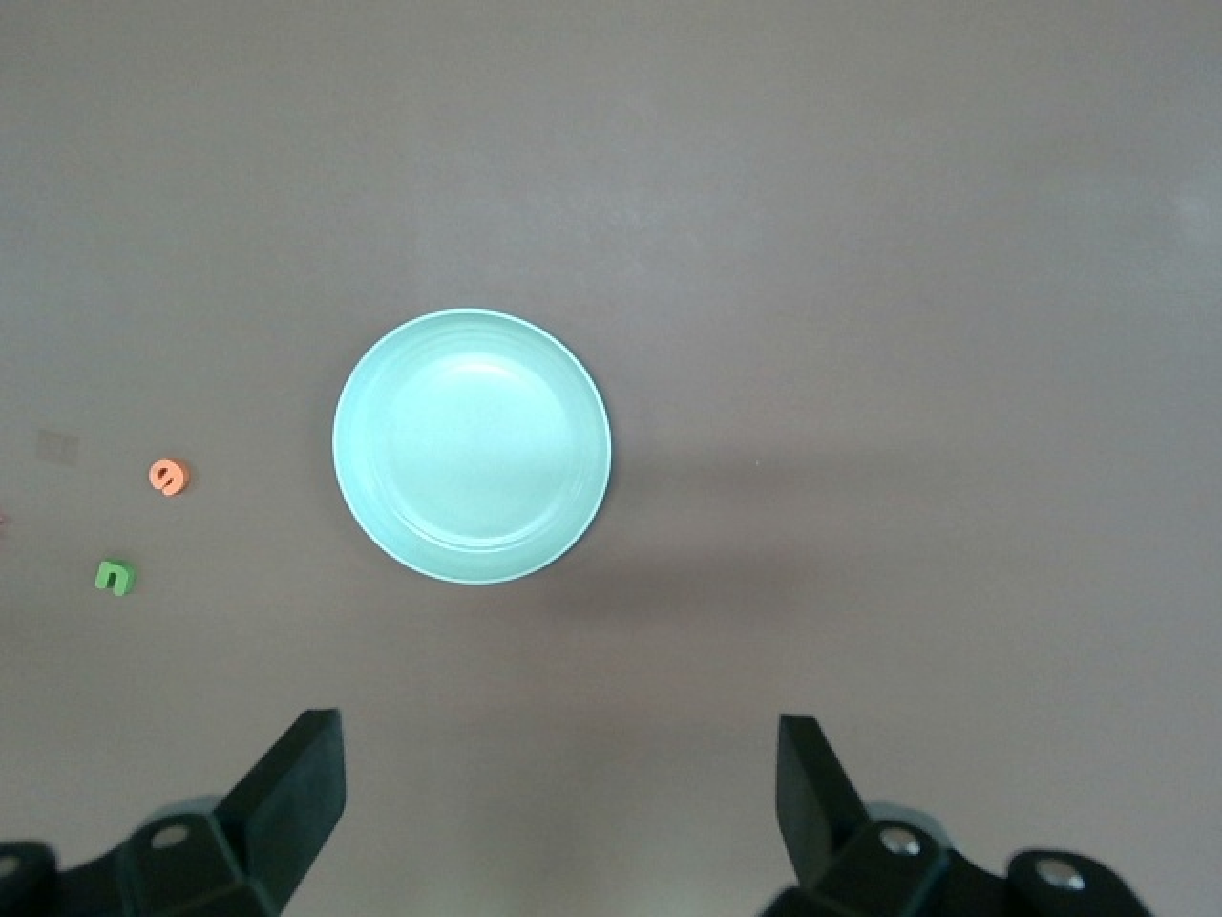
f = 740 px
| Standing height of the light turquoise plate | 2.1 centimeters |
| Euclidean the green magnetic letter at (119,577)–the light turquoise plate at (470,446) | 29.4 centimeters |
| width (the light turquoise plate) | 19.7 centimeters |
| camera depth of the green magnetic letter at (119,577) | 56.5 centimeters |
